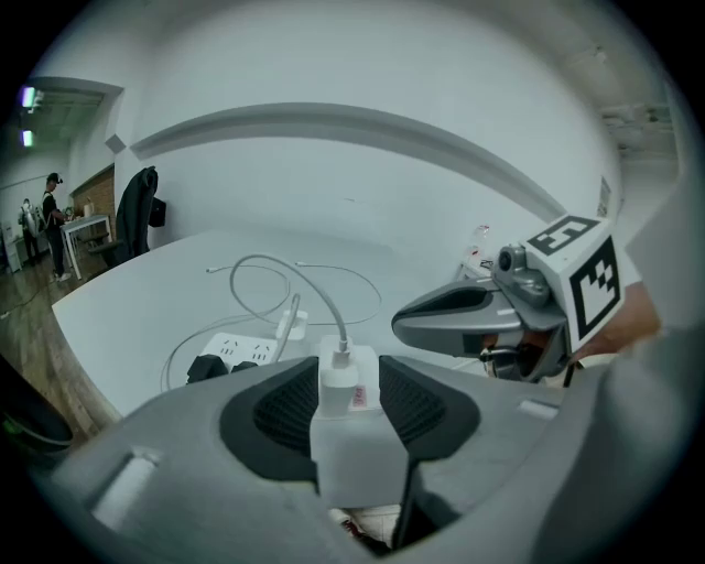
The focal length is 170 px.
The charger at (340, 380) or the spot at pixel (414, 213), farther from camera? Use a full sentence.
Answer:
Out of the charger at (340, 380) and the spot at pixel (414, 213), the one further from the camera is the spot at pixel (414, 213).
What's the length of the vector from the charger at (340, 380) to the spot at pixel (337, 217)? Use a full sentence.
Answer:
Measured in 3D, the distance from the charger at (340, 380) to the spot at pixel (337, 217) is 104.9 centimeters.
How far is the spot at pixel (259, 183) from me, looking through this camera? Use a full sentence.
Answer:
In this image, the depth of the spot at pixel (259, 183) is roughly 96.9 centimeters.
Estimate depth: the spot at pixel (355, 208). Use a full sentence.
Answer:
Seen from the camera, the spot at pixel (355, 208) lies at a depth of 101.8 centimeters.
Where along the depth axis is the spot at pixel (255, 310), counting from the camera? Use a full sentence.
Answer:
Measured from the camera, the spot at pixel (255, 310) is 29.4 centimeters away.
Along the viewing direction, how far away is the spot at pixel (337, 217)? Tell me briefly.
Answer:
The depth of the spot at pixel (337, 217) is 104.7 centimeters.
